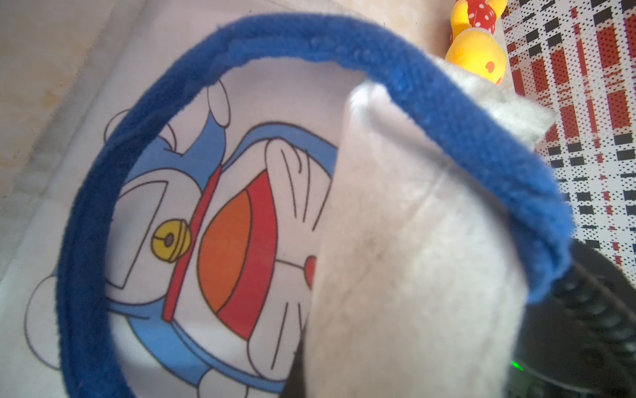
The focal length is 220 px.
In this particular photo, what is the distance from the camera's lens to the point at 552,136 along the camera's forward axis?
0.541 meters

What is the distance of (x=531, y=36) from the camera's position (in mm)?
530

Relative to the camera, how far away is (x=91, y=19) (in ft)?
0.687

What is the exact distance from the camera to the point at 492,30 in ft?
1.271

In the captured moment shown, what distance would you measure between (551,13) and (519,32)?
5.8 centimetres

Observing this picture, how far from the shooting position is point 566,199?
0.549 meters

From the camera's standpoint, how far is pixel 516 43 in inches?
21.83

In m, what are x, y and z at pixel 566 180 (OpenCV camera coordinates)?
(0.602, -0.037, 0.540)

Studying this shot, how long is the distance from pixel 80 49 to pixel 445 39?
53.7 centimetres

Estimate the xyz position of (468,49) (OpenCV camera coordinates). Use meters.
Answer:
(0.236, -0.218, 0.352)

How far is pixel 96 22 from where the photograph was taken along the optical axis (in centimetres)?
21.1

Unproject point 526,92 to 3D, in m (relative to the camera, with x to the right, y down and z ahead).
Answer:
(0.526, -0.246, 0.562)

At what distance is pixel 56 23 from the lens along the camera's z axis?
0.199m

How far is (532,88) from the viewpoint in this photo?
0.551 meters
